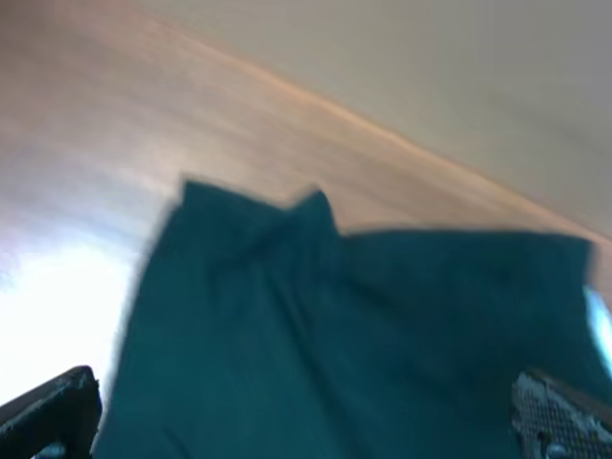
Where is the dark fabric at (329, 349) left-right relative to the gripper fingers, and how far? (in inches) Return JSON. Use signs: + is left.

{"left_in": -0.7}

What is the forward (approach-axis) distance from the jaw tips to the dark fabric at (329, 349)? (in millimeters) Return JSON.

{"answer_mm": 216}

